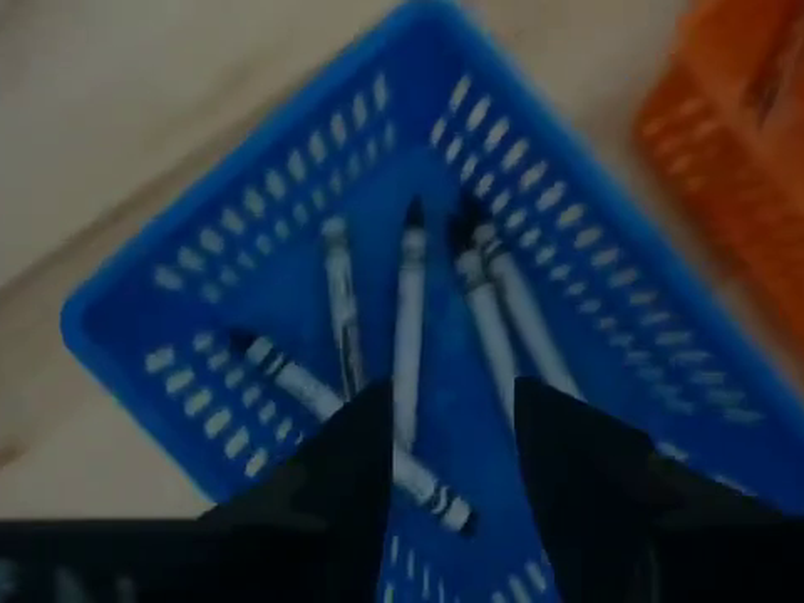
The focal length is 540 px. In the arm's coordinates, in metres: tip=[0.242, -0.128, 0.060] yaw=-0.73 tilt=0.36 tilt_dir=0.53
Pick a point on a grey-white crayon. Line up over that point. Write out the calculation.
Grey-white crayon: pixel (443, 503)
Where the gripper would land: (421, 366)
Error right in the picture: about 0.007 m
Error up in the picture: about -0.044 m
Picture right, in the arm's axes = (cos(yaw), sin(yaw)) = (cos(-0.73), sin(-0.73)) = (0.745, -0.667)
Picture up, in the arm's axes = (-sin(yaw), cos(yaw)) = (0.667, 0.745)
Move = error right * picture right + error up * picture up = 0.007 * (0.745, -0.667) + (-0.044) * (0.667, 0.745) = (-0.024, -0.037) m
Target = tip + move = (0.242, -0.128) + (-0.024, -0.037) = (0.218, -0.165) m
Distance to move = sqrt((-0.024)^2 + (-0.037)^2) = 0.044 m
Lined up to begin with (within 0.02 m)? 0.044 >= 0.02, so no
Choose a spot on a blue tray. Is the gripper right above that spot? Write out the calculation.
Blue tray: pixel (419, 119)
Where the gripper would land: (421, 366)
Error right in the picture: about -0.002 m
Error up in the picture: about 0.074 m
Picture right, in the arm's axes = (cos(yaw), sin(yaw)) = (cos(-0.73), sin(-0.73)) = (0.745, -0.667)
Picture up, in the arm's axes = (-sin(yaw), cos(yaw)) = (0.667, 0.745)
Move = error right * picture right + error up * picture up = -0.002 * (0.745, -0.667) + 0.074 * (0.667, 0.745) = (0.048, 0.056) m
Target = tip + move = (0.242, -0.128) + (0.048, 0.056) = (0.290, -0.072) m
Distance to move = sqrt(0.048^2 + 0.056^2) = 0.074 m
Lined up (within 0.02 m)? 0.074 >= 0.02, so no
